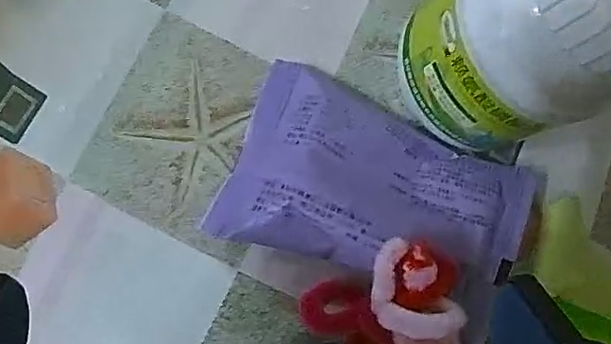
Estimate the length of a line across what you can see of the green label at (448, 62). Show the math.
Physical size ≈ 5.2 cm
Endpoints: (417, 10), (498, 147)
Apparent size = √((498 − 417)² + (147 − 10)²) = 159 px
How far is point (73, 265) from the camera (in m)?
0.176
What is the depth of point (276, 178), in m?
0.176
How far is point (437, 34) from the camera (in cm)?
16.4
